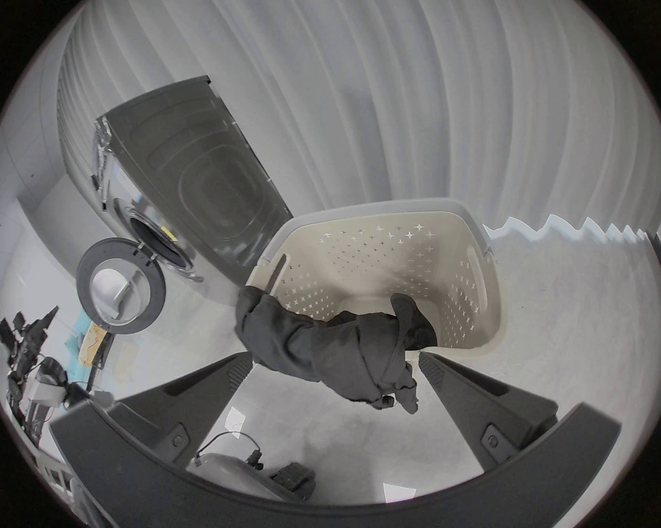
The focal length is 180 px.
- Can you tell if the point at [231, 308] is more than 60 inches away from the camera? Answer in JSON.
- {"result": false}
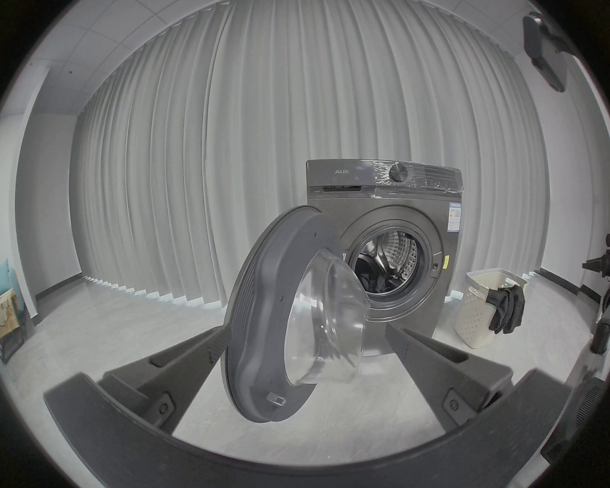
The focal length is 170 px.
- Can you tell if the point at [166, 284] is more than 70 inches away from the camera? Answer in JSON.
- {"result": false}
